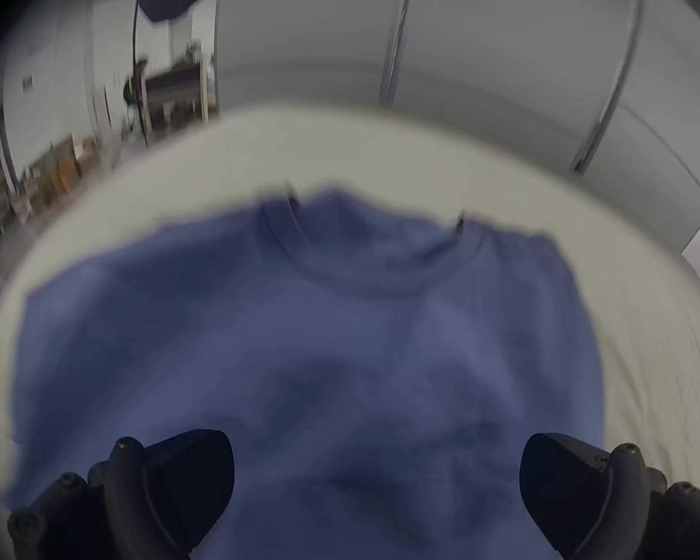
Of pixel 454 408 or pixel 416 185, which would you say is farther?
pixel 416 185

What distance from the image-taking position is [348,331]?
0.150 metres

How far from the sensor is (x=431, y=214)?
0.241 metres

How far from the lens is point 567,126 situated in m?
0.794

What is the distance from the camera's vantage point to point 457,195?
0.277m

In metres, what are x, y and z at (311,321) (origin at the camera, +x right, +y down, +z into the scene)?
(-0.023, 0.024, 0.153)

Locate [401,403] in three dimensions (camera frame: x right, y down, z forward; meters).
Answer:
(0.027, 0.065, 0.125)

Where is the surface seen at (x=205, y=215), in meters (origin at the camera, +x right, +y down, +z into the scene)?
(-0.132, -0.061, 0.213)

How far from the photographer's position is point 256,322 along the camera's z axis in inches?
5.94

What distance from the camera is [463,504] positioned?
0.287 feet

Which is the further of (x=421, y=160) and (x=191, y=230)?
(x=421, y=160)

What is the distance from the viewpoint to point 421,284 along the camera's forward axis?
0.173m

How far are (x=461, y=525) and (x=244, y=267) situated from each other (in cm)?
20.4

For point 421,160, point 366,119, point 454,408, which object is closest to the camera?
point 454,408

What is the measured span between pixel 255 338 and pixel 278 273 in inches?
1.93

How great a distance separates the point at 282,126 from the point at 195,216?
28.7 cm

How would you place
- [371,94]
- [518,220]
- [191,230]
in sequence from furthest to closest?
[371,94] → [518,220] → [191,230]

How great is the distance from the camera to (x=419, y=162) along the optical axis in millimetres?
332

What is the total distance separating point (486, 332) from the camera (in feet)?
0.500

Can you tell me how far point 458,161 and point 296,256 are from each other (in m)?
0.316

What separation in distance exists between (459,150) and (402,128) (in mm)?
120

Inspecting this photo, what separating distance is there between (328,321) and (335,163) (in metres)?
0.223

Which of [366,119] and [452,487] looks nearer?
[452,487]
